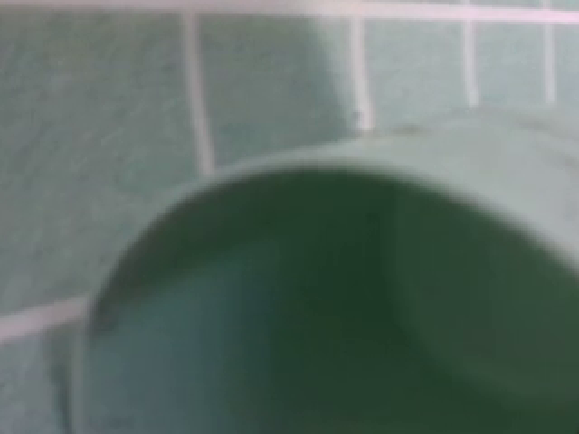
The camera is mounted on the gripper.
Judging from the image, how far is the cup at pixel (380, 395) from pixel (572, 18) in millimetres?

~146 mm

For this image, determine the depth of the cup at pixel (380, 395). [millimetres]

~184 mm

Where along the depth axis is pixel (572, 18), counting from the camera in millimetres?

~288 mm

